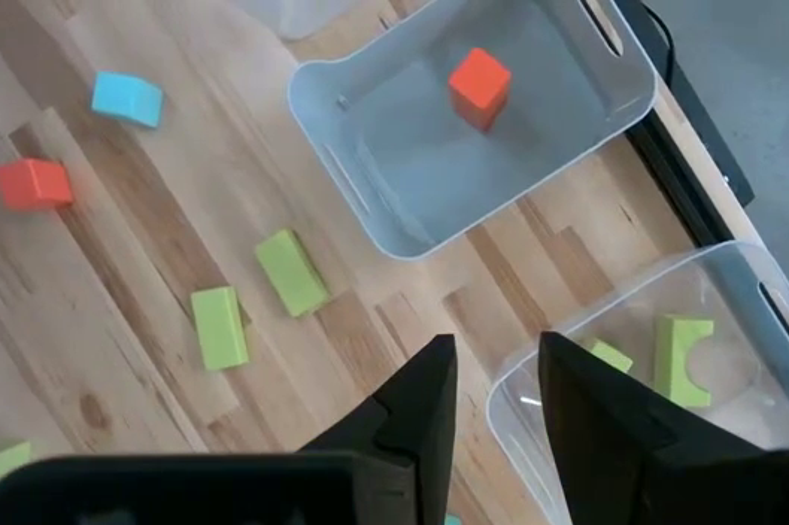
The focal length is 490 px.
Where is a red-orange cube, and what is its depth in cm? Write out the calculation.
Position in the image: (32, 179)
Endpoints: (27, 158), (40, 209)
Apparent span = sqrt((40 - 27)^2 + (209 - 158)^2) = 53 px
True span ≈ 3.8 cm
Distance from the camera = focal length * true span / apparent span = 490 * 3.8 / 53 = 35.1 cm
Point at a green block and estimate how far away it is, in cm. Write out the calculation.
Position in the image: (293, 276)
Endpoints: (271, 238), (312, 309)
Apparent span = sqrt((312 - 271)^2 + (309 - 238)^2) = 82 px
True span ≈ 6.3 cm
Distance from the camera = focal length * true span / apparent span = 490 * 6.3 / 82 = 37.6 cm
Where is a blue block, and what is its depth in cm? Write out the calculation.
Position in the image: (127, 97)
Endpoints: (122, 118), (134, 76)
Apparent span = sqrt((134 - 122)^2 + (118 - 76)^2) = 44 px
True span ≈ 3.2 cm
Distance from the camera = focal length * true span / apparent span = 490 * 3.2 / 44 = 35.6 cm
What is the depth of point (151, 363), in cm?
38.9
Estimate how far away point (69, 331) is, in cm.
39.1
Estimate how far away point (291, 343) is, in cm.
38.6
